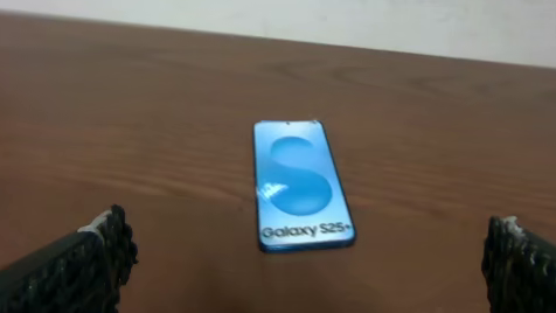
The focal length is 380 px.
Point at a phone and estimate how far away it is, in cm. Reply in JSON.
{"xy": [304, 218], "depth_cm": 29.8}
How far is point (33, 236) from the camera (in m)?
0.271
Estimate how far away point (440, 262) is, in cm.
28.7
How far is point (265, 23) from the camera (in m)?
0.602
